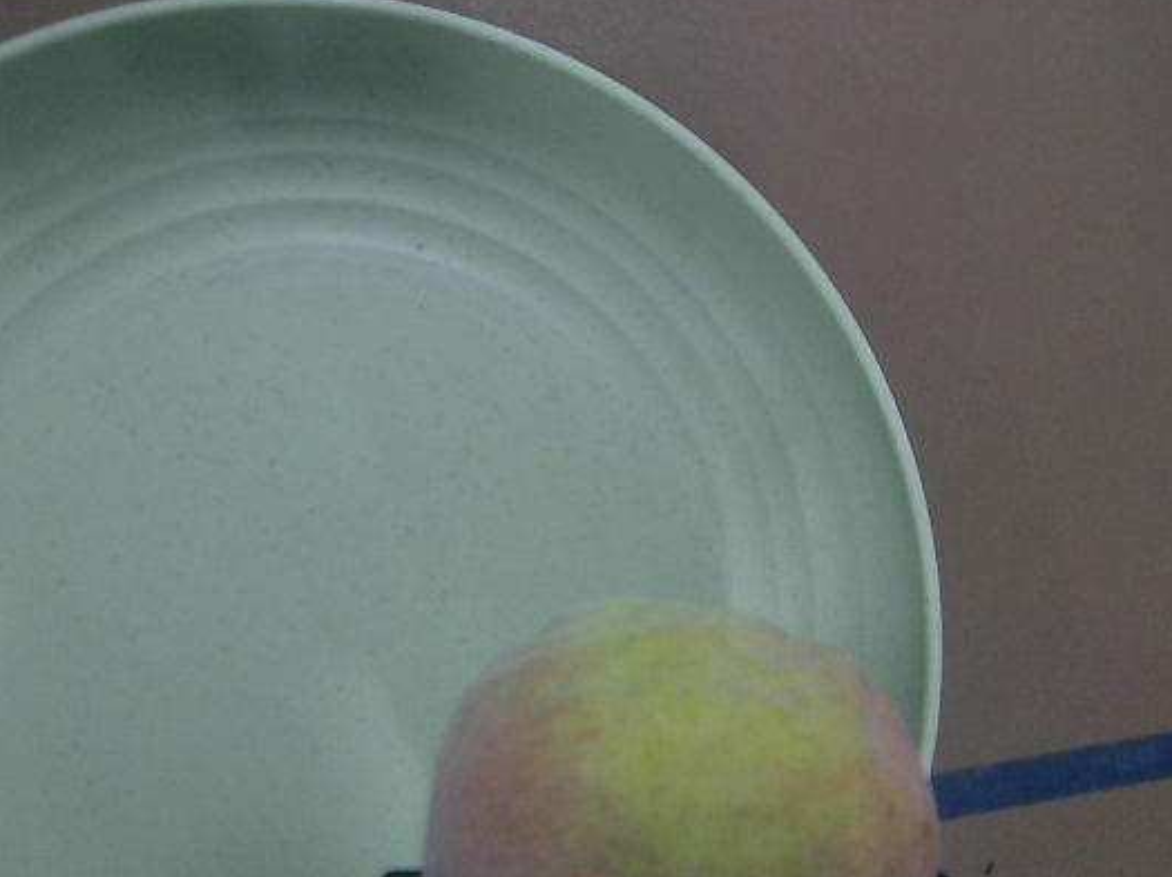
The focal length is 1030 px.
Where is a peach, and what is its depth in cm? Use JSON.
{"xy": [666, 750], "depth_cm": 16.1}
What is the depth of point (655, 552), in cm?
20.6
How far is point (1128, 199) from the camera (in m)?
0.232
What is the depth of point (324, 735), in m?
0.198
